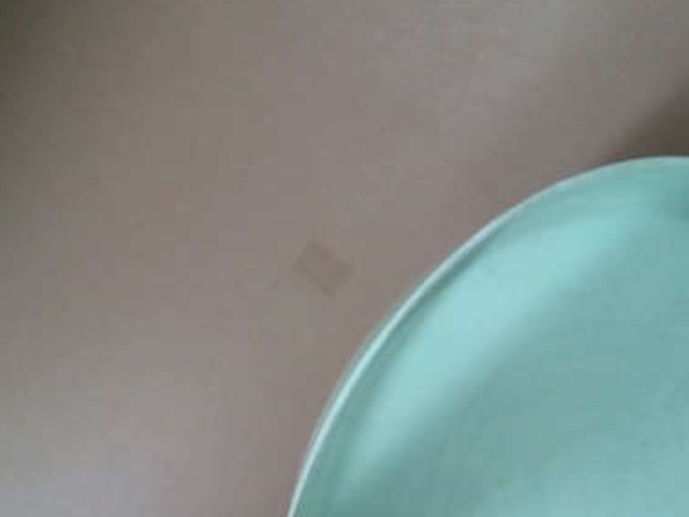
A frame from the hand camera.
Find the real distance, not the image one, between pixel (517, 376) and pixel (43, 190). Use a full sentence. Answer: Pixel (517, 376) and pixel (43, 190) are 36 centimeters apart.
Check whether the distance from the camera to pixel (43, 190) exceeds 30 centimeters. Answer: Yep.
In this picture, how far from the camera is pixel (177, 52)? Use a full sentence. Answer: Seen from the camera, pixel (177, 52) lies at a depth of 38 centimeters.
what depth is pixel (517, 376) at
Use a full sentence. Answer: From the look of it, pixel (517, 376) is 17 centimeters from the camera.
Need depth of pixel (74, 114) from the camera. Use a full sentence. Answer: Along the camera's viewing axis, pixel (74, 114) is 41 centimeters out.
